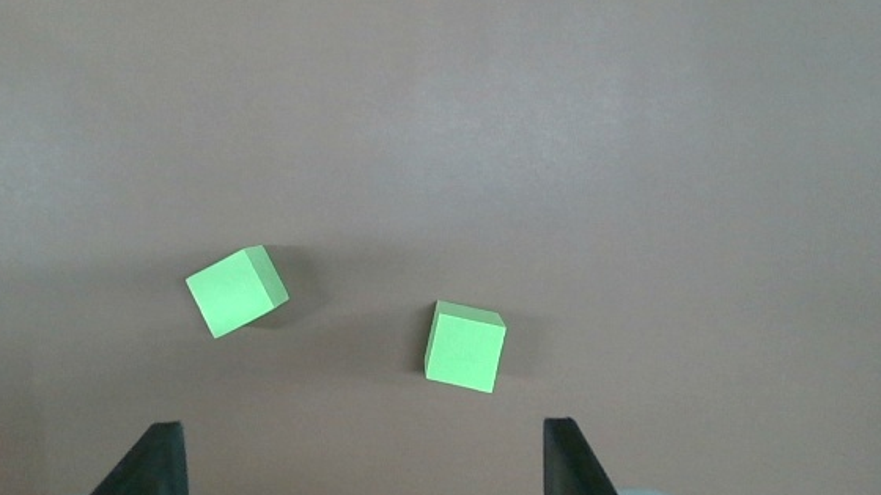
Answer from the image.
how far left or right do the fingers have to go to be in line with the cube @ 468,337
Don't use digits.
Right: sixty-eight millimetres.
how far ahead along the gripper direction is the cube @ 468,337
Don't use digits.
Three hundred sixty-one millimetres.
